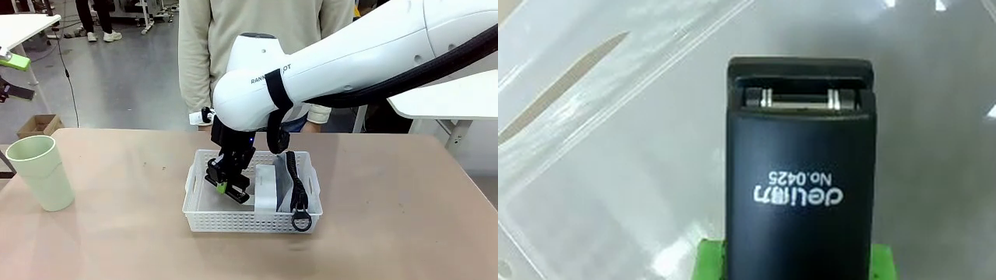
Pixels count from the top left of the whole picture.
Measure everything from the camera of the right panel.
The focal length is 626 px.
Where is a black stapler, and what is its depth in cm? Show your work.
Pixel: (799, 236)
Opposite edges: (724, 267), (867, 270)
Span in pixels = √((867 − 724)² + (270 − 267)²) = 143 px
Actual span ≈ 2.5 cm
Distance = focal length × actual span ÷ span in pixels = 626 × 2.5 ÷ 143 = 10.9 cm
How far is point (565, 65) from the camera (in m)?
0.21
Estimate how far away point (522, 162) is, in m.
0.22
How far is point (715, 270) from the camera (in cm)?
12.8
